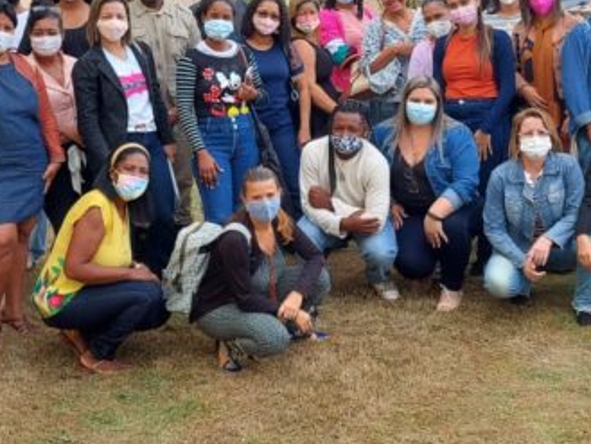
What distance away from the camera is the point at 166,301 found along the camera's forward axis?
177 inches

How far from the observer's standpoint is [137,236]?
4.99m

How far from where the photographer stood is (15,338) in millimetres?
4783

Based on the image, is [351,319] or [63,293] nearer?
[63,293]

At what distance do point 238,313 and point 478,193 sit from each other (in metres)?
1.66

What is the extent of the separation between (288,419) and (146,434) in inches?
21.2

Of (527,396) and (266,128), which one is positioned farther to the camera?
(266,128)

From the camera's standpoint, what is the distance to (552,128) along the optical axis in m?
5.15

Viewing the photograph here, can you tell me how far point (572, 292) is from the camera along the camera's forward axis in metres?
5.46

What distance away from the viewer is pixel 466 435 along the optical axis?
147 inches

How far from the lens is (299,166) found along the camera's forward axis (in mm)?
5654

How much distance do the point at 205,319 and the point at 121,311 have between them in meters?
0.37

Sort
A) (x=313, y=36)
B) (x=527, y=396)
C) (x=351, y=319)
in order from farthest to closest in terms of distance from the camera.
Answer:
(x=313, y=36), (x=351, y=319), (x=527, y=396)

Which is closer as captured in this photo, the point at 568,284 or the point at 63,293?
the point at 63,293

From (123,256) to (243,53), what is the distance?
55.2 inches

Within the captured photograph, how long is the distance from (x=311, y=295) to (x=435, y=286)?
1.18 m

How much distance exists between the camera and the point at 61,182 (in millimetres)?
5201

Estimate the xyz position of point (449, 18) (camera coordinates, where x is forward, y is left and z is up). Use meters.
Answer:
(5.35, -0.83, 1.09)

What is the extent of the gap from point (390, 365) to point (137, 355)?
1.15 metres

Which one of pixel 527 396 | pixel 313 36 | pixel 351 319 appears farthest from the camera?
pixel 313 36

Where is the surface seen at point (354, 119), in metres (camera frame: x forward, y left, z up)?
(5.09, -0.30, 0.52)

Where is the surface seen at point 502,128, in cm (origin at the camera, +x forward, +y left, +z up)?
(544, -112, 51)

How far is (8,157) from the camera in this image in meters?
4.58
